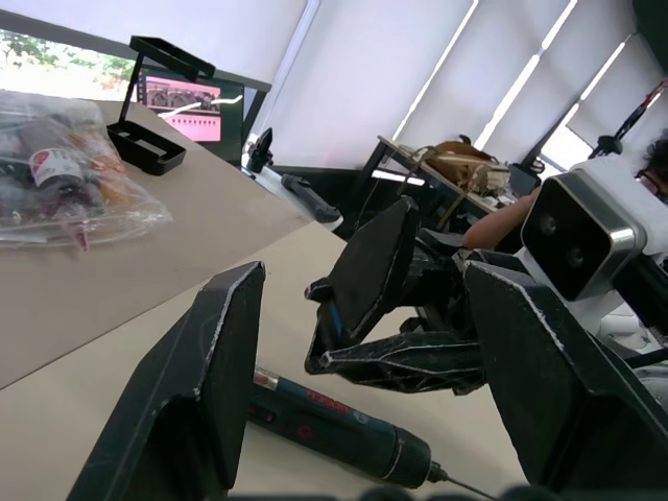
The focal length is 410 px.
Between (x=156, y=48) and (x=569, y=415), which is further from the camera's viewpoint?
(x=156, y=48)

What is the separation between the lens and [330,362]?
14.1 centimetres

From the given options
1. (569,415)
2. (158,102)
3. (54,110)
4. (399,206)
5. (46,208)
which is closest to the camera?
(569,415)

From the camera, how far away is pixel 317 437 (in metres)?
0.288

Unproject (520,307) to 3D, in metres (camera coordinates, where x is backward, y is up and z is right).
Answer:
(-0.076, -0.011, 0.035)

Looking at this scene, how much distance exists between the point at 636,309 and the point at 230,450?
0.514ft

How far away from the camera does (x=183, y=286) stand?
380mm

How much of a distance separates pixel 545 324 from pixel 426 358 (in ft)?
0.262

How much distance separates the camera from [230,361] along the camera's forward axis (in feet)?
0.230

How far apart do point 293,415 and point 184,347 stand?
242mm

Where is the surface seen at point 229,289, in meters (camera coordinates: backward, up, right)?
(-0.079, -0.008, -0.020)

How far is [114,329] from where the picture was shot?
0.302 metres

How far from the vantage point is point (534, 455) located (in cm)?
6.8

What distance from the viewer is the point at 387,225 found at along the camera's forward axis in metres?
0.144

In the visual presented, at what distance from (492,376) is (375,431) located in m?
0.240

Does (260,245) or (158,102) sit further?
(158,102)

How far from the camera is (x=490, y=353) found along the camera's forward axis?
8.7 cm

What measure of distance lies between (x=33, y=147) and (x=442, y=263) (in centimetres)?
37.9

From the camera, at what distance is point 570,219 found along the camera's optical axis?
0.156m

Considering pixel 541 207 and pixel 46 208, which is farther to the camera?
pixel 46 208

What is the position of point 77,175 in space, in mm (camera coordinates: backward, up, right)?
(-361, 64, -228)

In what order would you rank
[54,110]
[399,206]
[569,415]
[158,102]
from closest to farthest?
[569,415], [399,206], [54,110], [158,102]

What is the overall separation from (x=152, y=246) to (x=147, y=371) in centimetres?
37.5
